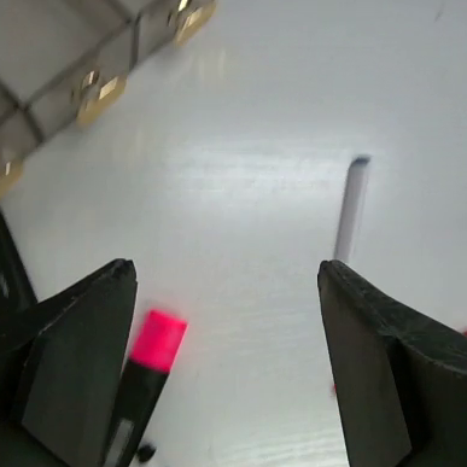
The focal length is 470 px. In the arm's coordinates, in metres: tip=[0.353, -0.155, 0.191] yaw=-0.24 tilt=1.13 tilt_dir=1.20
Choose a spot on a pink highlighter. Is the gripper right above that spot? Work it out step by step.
Pink highlighter: at (144, 385)
Spot straight below the gripper: (172, 296)
Offset right in the picture ≈ -0.017 m
Offset up in the picture ≈ -0.053 m
Picture right, in the arm's axes = (cos(yaw), sin(yaw)) = (cos(-0.24), sin(-0.24)) = (0.971, -0.238)
Picture up, in the arm's axes = (-sin(yaw), cos(yaw)) = (0.238, 0.971)
Move = offset right × picture right + offset up × picture up = -0.017 × (0.971, -0.238) + (-0.053) × (0.238, 0.971) = (-0.029, -0.047) m
Target = tip + move = (0.353, -0.155) + (-0.029, -0.047) = (0.324, -0.202) m
Distance to move = √((-0.029)² + (-0.047)²) = 0.055 m
Lined up (within 0.02 m)? 0.055 ≥ 0.02, so no
